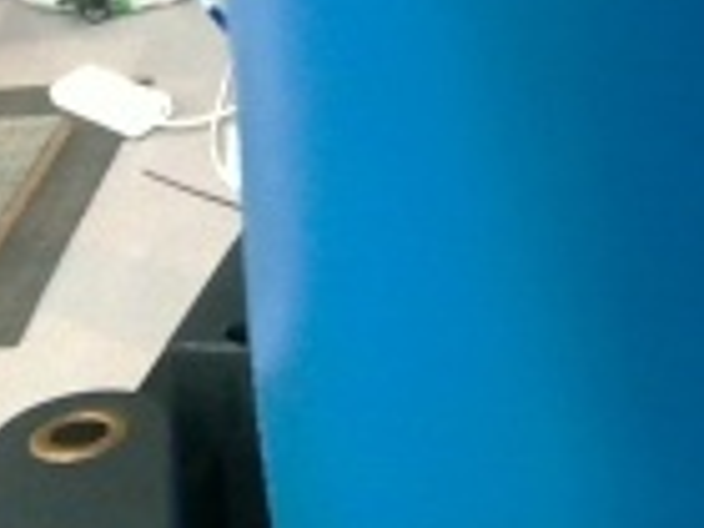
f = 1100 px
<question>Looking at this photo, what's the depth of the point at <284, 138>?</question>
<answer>Maybe 2.2 inches.</answer>
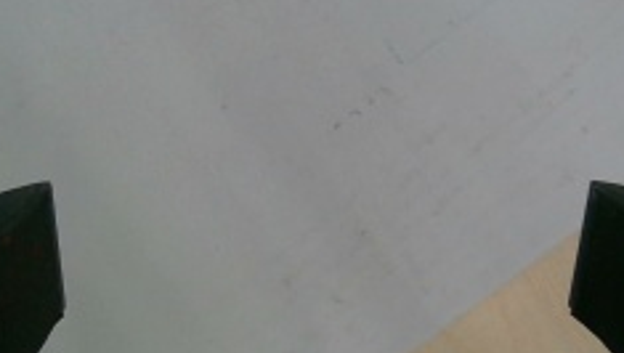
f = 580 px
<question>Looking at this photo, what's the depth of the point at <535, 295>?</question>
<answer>Maybe 12.9 inches.</answer>
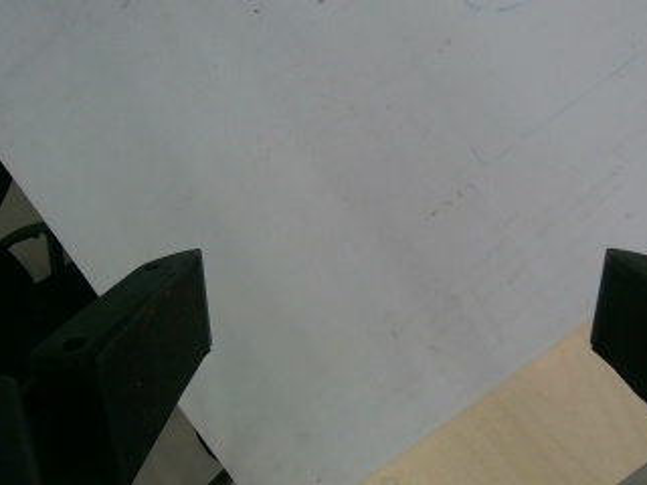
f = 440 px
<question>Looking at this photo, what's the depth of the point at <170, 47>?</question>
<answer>Maybe 11.3 inches.</answer>
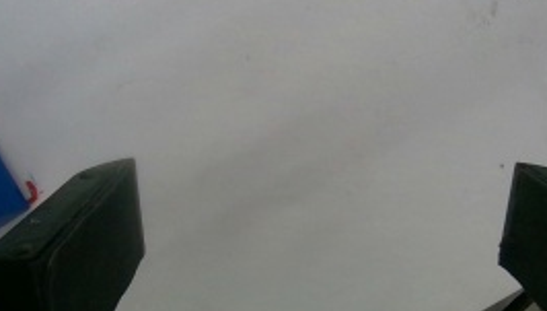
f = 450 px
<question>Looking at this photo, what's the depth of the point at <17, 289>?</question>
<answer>Maybe 2.5 inches.</answer>
